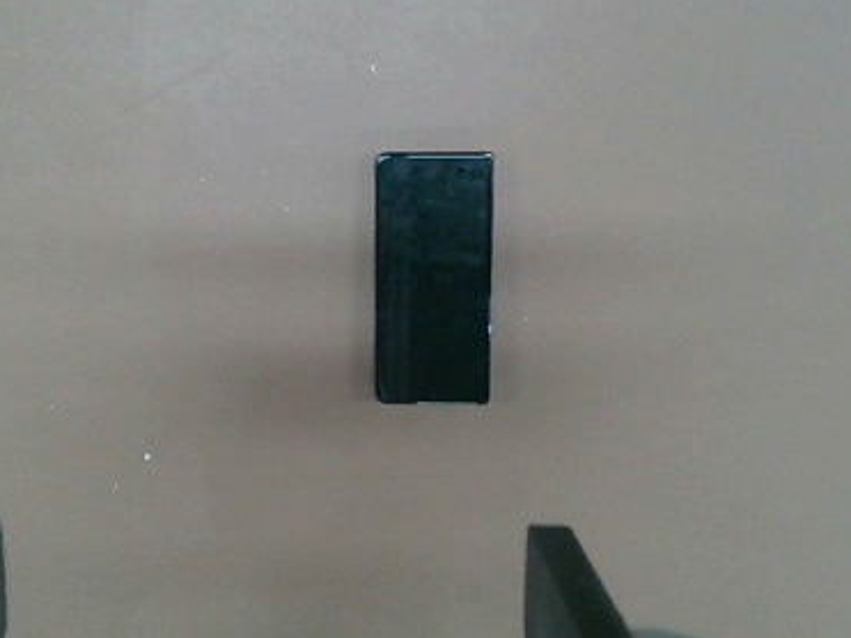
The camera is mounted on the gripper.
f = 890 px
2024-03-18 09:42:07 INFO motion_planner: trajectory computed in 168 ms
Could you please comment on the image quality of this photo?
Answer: The image is somewhat soft and grainy, with muted colours.
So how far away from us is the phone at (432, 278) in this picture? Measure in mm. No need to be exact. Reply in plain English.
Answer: The phone at (432, 278) sits about 543 millimeters away.
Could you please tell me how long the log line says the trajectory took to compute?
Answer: The log line says the trajectory was computed in 168 ms.
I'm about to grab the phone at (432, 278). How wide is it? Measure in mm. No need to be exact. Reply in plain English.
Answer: Approximately 71 millimeters.
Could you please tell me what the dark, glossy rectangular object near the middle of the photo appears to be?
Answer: It appears to be a smartphone with its screen off.
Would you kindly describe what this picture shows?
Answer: A black, phone-like rectangular object lies on a plain brownish-grey surface, with part of a dark gripper finger visible at the bottom edge.
